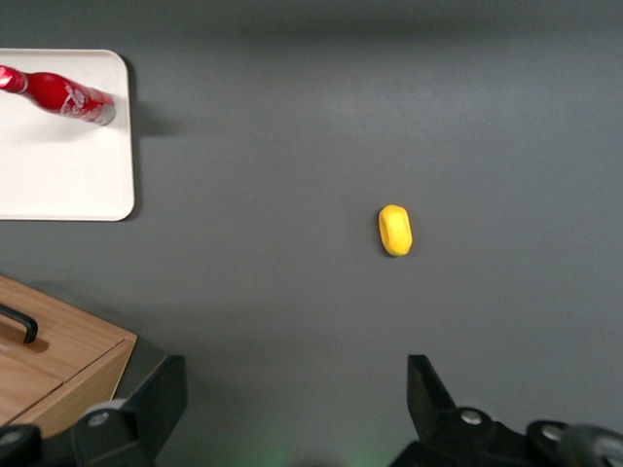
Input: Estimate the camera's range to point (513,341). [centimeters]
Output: 65.2
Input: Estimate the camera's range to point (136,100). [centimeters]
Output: 59.8
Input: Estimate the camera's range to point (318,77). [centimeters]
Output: 59.1
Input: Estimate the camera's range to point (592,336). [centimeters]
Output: 65.1
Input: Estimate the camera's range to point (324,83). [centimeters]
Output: 59.3
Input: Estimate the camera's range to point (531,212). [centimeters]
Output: 62.1
